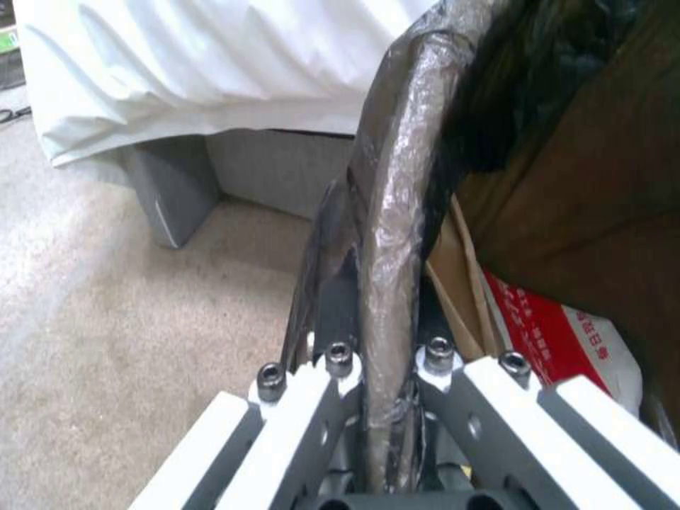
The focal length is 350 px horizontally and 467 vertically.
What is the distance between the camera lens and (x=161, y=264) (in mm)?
635

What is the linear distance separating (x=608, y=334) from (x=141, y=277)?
659mm

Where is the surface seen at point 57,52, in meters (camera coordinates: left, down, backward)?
(0.347, -0.190, -0.423)

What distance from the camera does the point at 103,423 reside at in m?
0.45

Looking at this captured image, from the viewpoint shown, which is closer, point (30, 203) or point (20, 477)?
point (20, 477)

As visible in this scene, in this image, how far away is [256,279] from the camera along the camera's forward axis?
23.35 inches

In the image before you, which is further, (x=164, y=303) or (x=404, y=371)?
(x=164, y=303)

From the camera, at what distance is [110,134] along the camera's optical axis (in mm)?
499

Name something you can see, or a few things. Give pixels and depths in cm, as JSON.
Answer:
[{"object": "crinkly dark liner", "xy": [386, 234], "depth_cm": 10.1}]

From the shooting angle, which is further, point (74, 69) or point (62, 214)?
point (62, 214)

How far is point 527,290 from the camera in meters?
0.25

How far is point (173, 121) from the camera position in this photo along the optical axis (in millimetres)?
493

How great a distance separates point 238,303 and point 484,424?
0.52 meters

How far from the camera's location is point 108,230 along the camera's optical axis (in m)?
0.71

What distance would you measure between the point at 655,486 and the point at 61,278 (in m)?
0.81

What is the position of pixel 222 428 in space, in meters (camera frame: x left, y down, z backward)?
(0.028, 0.030, -0.081)

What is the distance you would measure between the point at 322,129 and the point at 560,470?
37.9cm

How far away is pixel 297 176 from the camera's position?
62.0 centimetres
